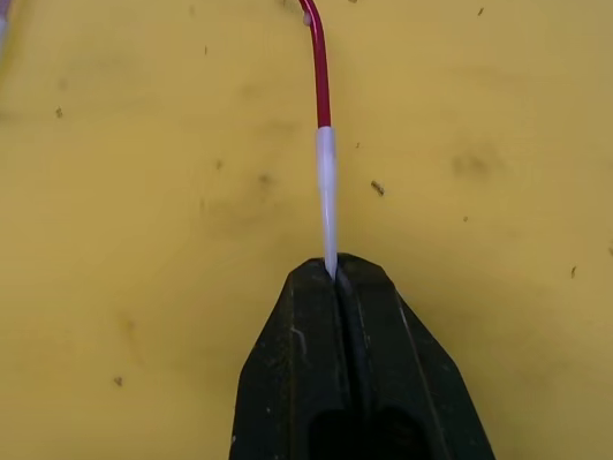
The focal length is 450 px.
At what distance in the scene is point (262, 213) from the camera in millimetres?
109

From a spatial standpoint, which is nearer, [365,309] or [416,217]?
[365,309]

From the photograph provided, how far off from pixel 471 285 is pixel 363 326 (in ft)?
0.157

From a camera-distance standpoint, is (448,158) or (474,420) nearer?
(474,420)

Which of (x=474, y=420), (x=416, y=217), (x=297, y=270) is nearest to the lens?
(x=474, y=420)

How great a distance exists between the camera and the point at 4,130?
4.37 inches

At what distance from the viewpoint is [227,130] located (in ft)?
0.376

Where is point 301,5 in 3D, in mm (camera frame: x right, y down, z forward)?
(-2, -64, 125)

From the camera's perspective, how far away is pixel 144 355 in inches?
3.88

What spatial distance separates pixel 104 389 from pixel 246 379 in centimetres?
4.8

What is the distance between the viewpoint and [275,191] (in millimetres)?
111

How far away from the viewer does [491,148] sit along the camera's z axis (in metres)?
0.120

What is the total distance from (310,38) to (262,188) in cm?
4.6

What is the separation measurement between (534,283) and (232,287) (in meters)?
0.073

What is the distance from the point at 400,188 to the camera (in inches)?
4.47

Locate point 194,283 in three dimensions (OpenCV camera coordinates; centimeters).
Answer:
(-2.6, 1.2, 10.4)

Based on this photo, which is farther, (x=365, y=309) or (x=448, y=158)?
(x=448, y=158)

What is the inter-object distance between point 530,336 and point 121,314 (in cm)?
9.5

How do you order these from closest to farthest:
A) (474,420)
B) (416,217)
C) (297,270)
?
(474,420) → (297,270) → (416,217)

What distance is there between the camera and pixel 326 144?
0.371 feet

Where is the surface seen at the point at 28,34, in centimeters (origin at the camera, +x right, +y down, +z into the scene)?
(-7.7, -5.4, 11.8)

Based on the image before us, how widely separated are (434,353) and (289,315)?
24 millimetres

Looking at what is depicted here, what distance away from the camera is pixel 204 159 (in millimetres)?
112
